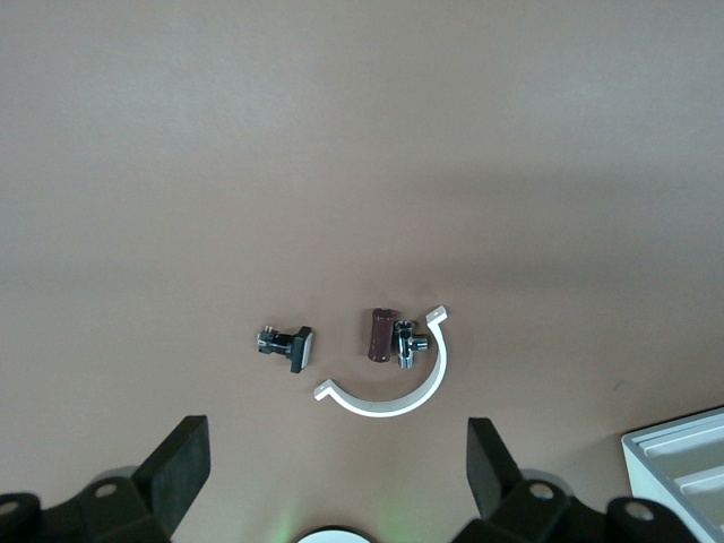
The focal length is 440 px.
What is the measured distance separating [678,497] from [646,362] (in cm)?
16.1

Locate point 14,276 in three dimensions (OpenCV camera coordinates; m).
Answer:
(-0.423, 0.000, 0.523)

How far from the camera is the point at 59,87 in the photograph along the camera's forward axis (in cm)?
45.9

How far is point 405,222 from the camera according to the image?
1.677ft

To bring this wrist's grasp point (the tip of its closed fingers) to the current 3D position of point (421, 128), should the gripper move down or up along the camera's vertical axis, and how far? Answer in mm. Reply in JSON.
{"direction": "up", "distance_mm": 224}

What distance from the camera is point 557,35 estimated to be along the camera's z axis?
452 millimetres

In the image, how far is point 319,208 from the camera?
50.5 cm

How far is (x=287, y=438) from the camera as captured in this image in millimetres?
601

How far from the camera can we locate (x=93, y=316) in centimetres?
54.1

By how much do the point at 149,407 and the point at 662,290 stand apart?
0.680 m

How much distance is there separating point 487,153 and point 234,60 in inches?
11.33

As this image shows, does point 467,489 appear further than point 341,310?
Yes

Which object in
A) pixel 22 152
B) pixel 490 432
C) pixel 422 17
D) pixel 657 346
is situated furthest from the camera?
pixel 657 346

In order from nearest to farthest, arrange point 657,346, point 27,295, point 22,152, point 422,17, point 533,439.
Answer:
point 422,17 < point 22,152 < point 27,295 < point 657,346 < point 533,439

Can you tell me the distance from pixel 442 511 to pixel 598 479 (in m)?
0.233

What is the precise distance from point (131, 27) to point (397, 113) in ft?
0.937

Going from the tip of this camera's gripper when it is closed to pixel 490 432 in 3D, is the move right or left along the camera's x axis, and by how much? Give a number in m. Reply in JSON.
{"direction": "right", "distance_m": 0.050}

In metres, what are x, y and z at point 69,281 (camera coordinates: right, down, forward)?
(-0.358, 0.006, 0.526)

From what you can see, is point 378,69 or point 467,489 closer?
point 378,69

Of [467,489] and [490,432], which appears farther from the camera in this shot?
[467,489]

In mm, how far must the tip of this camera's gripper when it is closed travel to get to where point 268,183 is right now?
383

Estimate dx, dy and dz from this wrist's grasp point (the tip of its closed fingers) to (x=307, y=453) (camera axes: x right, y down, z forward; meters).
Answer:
(-0.071, 0.184, 0.445)

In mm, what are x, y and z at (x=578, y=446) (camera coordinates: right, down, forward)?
(302, 241, 617)

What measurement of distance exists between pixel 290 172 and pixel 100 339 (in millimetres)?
325

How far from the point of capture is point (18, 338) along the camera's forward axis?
548mm

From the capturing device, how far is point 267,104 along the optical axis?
0.468 metres

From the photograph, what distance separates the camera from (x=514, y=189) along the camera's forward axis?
0.501 metres
